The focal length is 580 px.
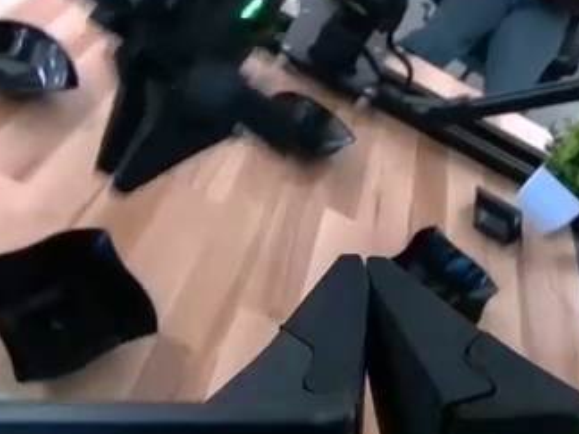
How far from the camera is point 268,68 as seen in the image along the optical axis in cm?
65.7

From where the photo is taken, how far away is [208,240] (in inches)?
18.45

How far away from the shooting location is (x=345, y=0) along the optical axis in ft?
2.08

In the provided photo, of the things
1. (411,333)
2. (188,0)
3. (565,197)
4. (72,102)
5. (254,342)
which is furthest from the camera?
(565,197)

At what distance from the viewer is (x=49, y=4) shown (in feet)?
1.87

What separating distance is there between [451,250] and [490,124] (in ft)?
1.00

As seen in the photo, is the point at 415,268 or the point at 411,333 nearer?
the point at 411,333

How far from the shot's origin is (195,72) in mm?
296

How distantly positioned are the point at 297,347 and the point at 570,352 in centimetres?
57.6

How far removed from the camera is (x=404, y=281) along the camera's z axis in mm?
94

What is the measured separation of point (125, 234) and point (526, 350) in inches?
14.72

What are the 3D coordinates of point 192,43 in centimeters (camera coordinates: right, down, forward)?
(-5.3, -9.5, 31.5)

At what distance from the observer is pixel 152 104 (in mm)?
331

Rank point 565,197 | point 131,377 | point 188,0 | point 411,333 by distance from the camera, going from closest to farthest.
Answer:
point 411,333
point 188,0
point 131,377
point 565,197

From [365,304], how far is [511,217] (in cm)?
61.1

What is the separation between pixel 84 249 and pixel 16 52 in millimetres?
210

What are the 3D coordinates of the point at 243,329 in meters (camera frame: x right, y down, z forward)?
(-0.033, 0.082, 0.430)

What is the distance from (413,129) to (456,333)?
656mm

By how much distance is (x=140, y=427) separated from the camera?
35 mm

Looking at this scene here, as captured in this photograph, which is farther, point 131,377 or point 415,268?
point 415,268

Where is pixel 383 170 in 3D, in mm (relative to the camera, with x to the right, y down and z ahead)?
(102, -51, 625)

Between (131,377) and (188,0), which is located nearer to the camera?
(188,0)

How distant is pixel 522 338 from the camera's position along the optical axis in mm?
545
